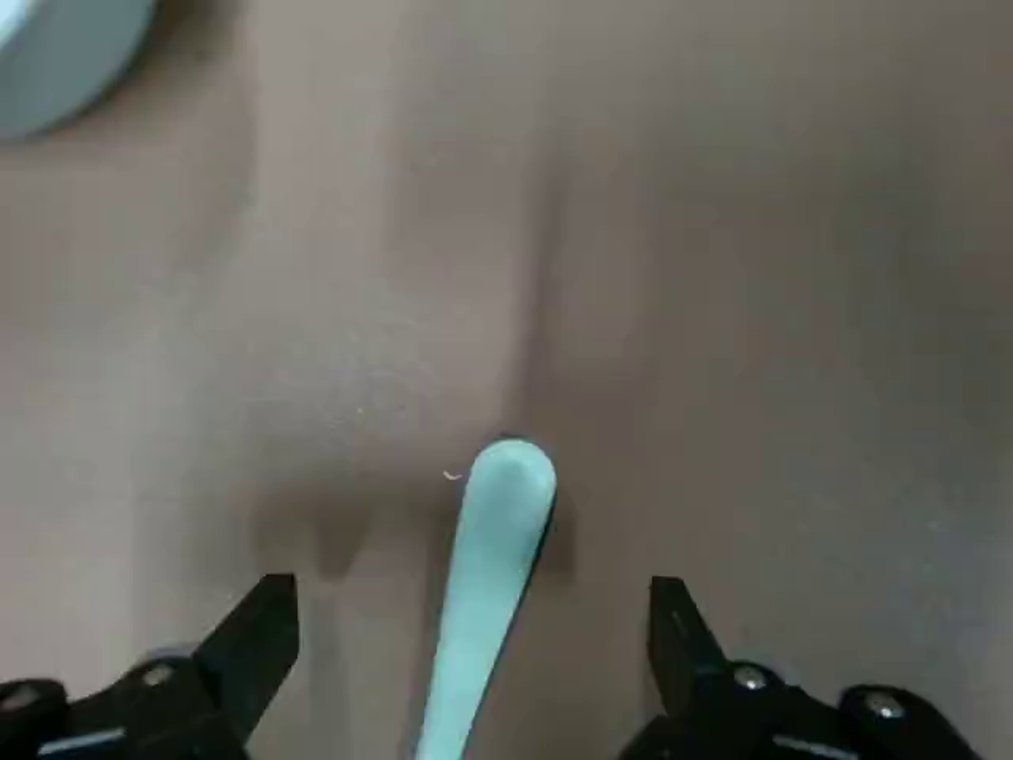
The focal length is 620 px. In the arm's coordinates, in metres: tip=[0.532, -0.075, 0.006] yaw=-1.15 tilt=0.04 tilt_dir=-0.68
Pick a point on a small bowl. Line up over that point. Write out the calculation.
Small bowl: at (65, 48)
Where the gripper would land: (477, 586)
Offset right in the image ~ -0.078 m
Offset up in the image ~ 0.122 m
Image right, in the arm's axes = (cos(yaw), sin(yaw)) = (cos(-1.15), sin(-1.15)) = (0.408, -0.913)
Image up, in the arm's axes = (-sin(yaw), cos(yaw)) = (0.913, 0.408)
Move = offset right * image right + offset up * image up = -0.078 * (0.408, -0.913) + 0.122 * (0.913, 0.408) = (0.080, 0.121) m
Target = tip + move = (0.532, -0.075) + (0.080, 0.121) = (0.612, 0.046) m
Distance to move = sqrt(0.080**2 + 0.121**2) = 0.145 m
Already lined up (within 0.02 m)? 0.145 >= 0.02, so no
